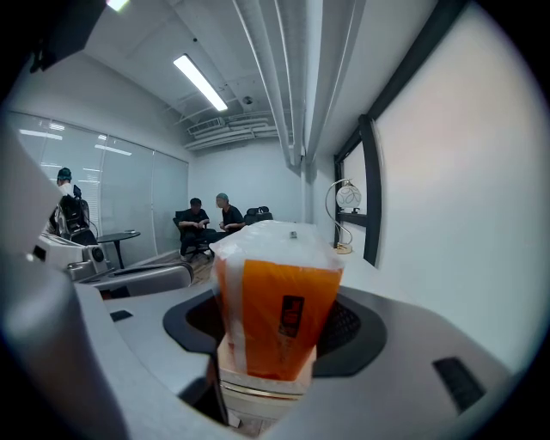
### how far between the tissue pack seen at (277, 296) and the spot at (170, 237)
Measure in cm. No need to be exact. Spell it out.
three hundred sixty-one centimetres

